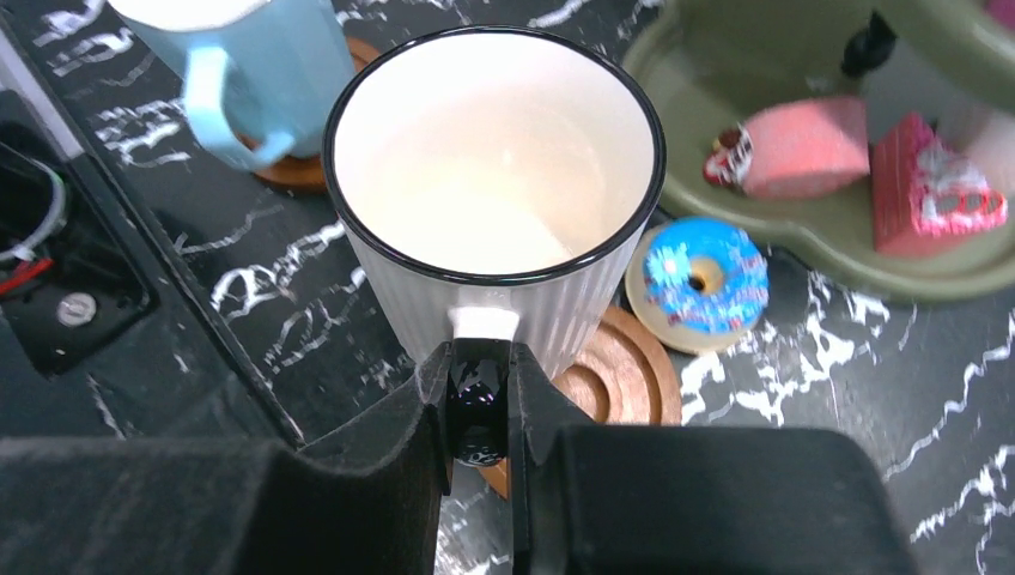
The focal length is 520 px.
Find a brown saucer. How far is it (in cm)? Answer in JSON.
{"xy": [621, 383], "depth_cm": 26.0}
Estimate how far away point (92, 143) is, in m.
0.328
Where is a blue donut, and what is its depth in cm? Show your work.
Position in the image: (696, 238)
Edge pixels: (644, 276), (766, 276)
Span in pixels = 766 − 644 = 122 px
Physical span ≈ 6.0 cm
Distance = focal length × physical span / span in pixels = 520 × 6.0 / 122 = 25.6 cm
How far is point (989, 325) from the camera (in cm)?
27.0
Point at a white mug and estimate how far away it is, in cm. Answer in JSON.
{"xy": [494, 152], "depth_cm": 16.5}
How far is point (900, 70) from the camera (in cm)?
31.5
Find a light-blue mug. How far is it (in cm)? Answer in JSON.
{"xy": [255, 53], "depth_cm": 21.8}
